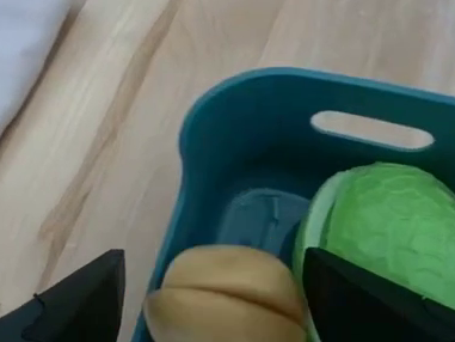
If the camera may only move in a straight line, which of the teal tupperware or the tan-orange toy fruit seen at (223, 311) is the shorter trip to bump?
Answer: the tan-orange toy fruit
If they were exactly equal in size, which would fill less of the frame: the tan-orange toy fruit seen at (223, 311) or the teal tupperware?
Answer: the teal tupperware
